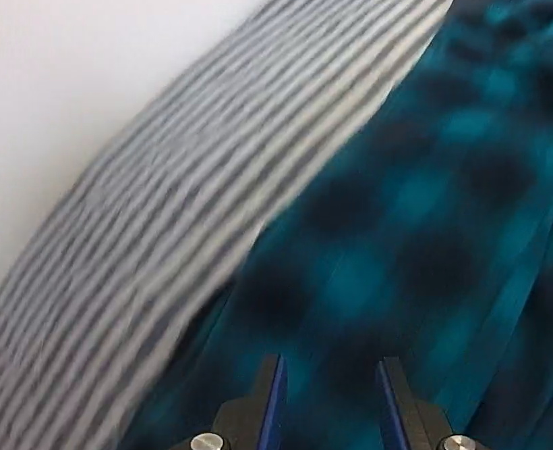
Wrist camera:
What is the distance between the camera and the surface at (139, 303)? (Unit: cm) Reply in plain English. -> Roughly 26.3 cm from the viewpoint.
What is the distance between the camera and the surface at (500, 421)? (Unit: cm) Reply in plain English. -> Roughly 12.0 cm from the viewpoint.
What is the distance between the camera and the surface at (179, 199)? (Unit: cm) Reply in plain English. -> Roughly 30.9 cm from the viewpoint.
